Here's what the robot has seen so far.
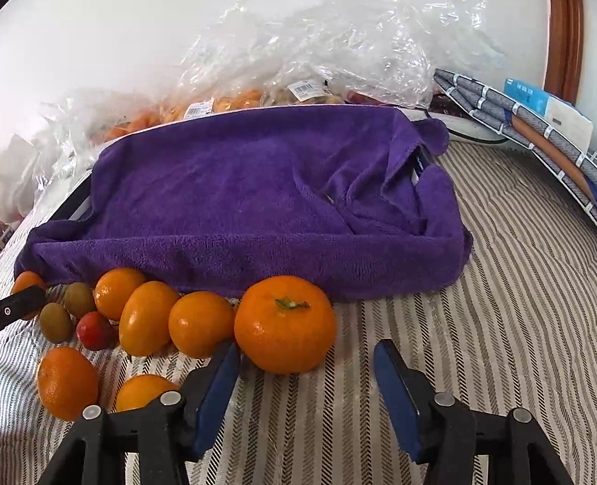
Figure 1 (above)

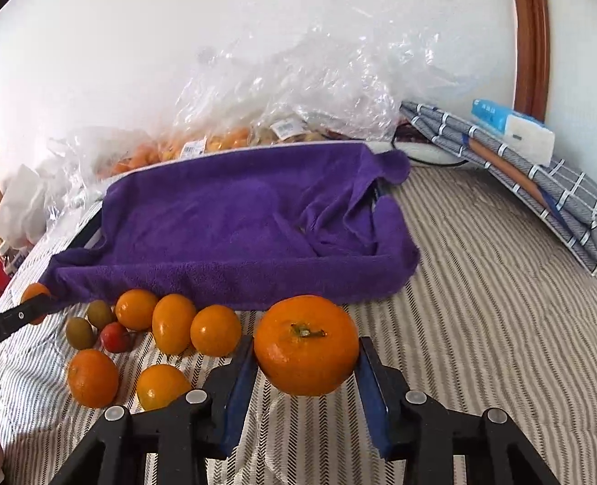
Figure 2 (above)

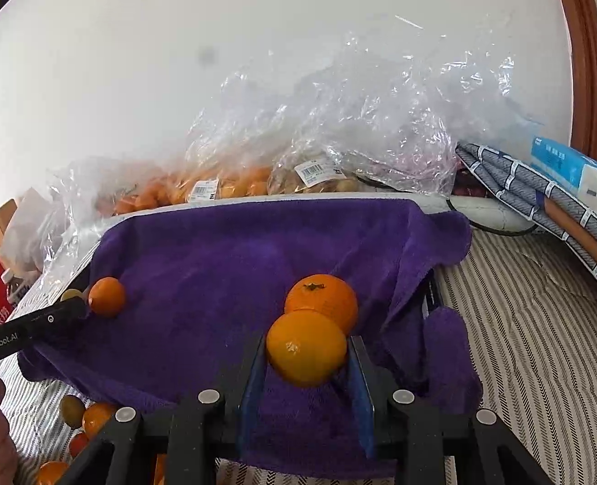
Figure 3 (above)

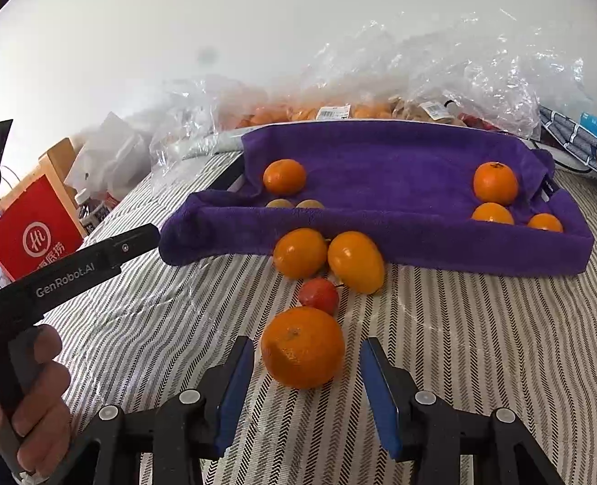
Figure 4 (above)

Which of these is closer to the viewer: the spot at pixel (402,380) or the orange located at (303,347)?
The spot at pixel (402,380).
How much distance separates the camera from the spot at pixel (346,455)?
Approx. 0.098 m.
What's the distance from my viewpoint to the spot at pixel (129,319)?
Approx. 0.190 m.
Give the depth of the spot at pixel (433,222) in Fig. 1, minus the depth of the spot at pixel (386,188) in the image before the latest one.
-0.132 m.
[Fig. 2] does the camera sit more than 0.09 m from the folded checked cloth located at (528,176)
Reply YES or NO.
YES.
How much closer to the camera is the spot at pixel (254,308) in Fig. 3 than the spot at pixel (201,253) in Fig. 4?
0.032 m.
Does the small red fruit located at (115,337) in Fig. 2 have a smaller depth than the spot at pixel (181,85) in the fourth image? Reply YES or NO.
YES.
